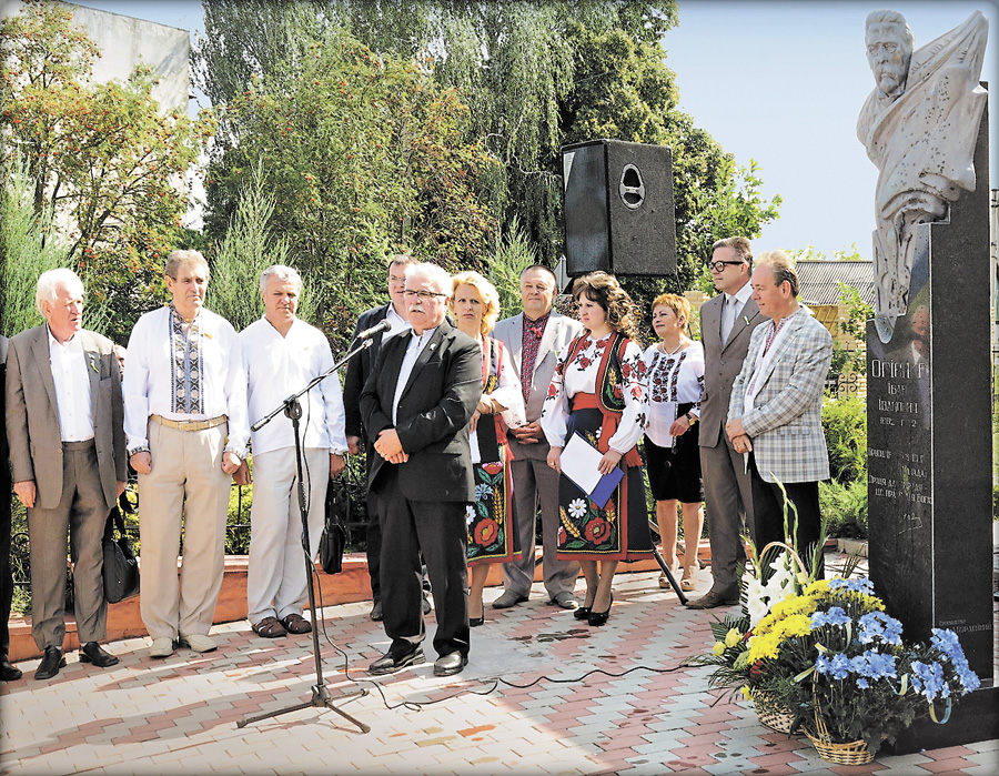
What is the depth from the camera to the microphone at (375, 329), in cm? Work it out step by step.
Opposite edges: (359, 339), (390, 322)
Actual span parallel to the image plane ≈ 17.3 cm
Apparent span = √((390 − 359)² + (339 − 322)²) = 35 px
Focal length ≈ 1010 px
Distance = focal length × actual span / apparent span = 1010 × 17.3 / 35 = 499.2 cm
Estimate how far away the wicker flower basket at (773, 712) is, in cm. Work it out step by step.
Opposite edges: (752, 695), (792, 728)
Actual span parallel to the image plane ≈ 22.0 cm
Apparent span = √((792 − 752)² + (728 − 695)²) = 52 px
Distance = focal length × actual span / apparent span = 1010 × 22.0 / 52 = 427.3 cm
